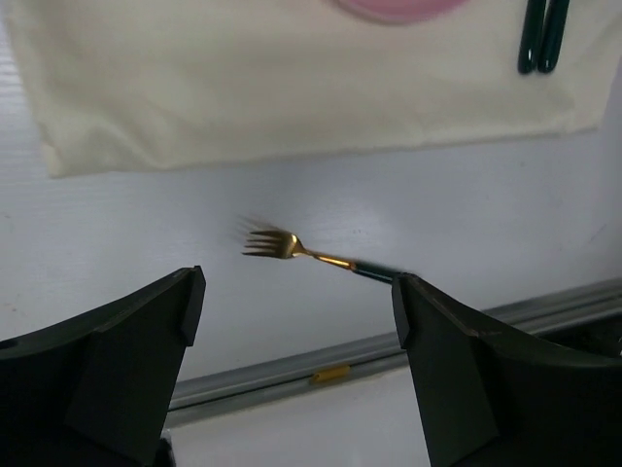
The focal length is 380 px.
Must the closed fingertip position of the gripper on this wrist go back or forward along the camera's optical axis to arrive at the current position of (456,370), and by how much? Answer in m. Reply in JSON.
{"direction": "back", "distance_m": 0.059}

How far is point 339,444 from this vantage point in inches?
16.86

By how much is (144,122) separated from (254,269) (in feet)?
0.458

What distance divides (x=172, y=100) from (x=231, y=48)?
0.171 ft

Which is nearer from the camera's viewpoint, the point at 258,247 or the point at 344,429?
the point at 258,247

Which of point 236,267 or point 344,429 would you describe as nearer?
point 236,267

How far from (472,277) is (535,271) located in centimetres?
9.1

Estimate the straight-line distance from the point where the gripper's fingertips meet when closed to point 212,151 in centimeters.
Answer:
15.6

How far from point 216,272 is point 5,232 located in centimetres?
14.3

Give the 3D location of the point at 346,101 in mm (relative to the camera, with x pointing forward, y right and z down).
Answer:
(288, 27, -102)

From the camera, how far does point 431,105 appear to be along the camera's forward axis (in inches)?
12.28

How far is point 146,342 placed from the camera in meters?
0.108

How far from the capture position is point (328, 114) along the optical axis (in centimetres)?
28.7

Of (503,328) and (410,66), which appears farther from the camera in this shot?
(410,66)

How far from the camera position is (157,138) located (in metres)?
0.255

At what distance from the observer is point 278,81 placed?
10.51 inches

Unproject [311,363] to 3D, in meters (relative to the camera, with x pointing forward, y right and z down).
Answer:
(0.380, 0.000, 0.126)

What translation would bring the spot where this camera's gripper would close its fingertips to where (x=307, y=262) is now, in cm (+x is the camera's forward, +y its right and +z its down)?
(18.4, 0.3, 0.5)

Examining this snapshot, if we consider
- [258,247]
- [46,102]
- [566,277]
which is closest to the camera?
[46,102]

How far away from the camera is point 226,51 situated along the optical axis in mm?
250

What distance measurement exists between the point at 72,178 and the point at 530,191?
0.406m

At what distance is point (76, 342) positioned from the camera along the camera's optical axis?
77 mm

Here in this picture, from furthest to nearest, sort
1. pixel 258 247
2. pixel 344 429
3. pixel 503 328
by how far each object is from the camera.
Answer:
pixel 344 429, pixel 258 247, pixel 503 328

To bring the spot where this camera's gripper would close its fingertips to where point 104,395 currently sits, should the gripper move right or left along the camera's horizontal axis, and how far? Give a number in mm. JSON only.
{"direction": "left", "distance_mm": 41}

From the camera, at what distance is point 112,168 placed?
9.92 inches

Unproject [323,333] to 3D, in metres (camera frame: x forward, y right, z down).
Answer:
(0.370, 0.012, 0.093)

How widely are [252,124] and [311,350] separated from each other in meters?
0.221
